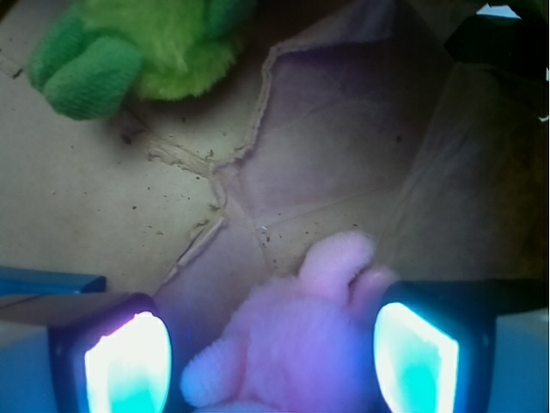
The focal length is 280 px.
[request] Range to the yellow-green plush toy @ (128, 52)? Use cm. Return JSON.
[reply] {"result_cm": 5.8}
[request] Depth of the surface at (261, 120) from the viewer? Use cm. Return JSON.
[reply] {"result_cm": 9.0}
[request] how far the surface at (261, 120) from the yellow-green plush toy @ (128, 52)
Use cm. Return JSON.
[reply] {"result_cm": 4.3}
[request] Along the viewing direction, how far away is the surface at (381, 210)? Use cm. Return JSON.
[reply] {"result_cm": 9.0}
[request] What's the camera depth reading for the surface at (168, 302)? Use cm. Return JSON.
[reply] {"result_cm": 9.1}
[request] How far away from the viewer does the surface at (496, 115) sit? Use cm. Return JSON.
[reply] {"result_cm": 8.4}
